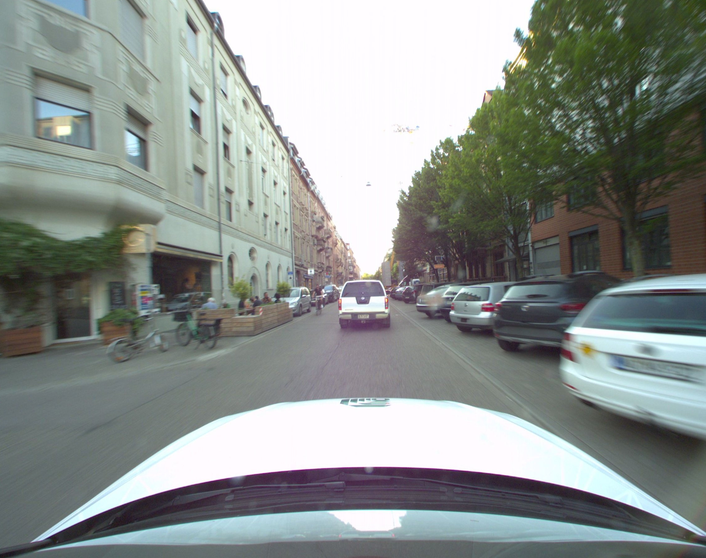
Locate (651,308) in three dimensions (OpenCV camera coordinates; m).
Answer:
(2.66, 0.25, 2.60)

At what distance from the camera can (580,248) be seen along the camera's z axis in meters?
17.1

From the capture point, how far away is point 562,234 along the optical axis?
18.5 metres

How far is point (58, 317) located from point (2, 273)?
7.93 feet

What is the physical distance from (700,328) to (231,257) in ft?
61.8

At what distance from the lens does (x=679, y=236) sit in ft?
37.4

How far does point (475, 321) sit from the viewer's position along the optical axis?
796cm

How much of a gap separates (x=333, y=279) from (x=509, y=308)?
6037 cm

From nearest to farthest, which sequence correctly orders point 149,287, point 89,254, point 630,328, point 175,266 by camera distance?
point 630,328 → point 89,254 → point 149,287 → point 175,266

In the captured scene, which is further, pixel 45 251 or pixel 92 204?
pixel 92 204

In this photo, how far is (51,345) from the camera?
8780 mm

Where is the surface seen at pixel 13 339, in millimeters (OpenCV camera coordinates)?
(-8535, 1518, 7818)

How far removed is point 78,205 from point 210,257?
6.30m

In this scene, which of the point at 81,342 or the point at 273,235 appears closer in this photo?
the point at 81,342

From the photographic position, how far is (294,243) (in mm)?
32026

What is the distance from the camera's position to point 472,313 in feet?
26.3

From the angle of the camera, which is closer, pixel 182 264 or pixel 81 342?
pixel 81 342

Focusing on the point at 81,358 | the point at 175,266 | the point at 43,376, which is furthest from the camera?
the point at 175,266

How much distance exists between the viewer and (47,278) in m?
8.82

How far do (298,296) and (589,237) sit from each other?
16458mm

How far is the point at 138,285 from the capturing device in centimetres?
1003

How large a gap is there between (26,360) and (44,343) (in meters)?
0.91

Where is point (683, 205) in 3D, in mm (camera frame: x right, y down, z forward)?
(12617, -2770, 11191)
